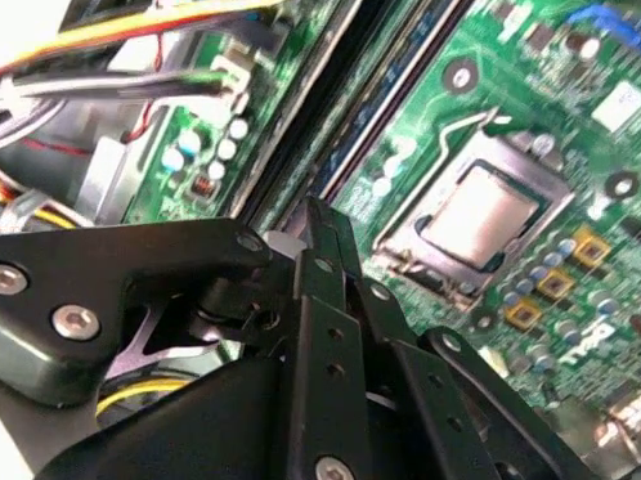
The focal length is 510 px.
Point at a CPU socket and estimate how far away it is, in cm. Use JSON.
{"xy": [480, 210], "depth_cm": 18.9}
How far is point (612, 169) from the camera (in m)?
0.183
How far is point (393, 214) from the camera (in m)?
0.198
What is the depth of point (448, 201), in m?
0.189
